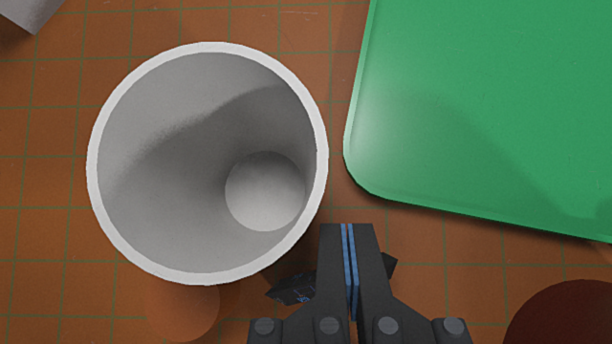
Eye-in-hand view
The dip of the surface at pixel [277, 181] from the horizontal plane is 0°.
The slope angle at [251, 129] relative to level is 84°.
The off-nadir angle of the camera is 9°.
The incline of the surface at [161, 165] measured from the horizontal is 84°.
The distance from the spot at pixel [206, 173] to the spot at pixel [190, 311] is 6 centimeters.
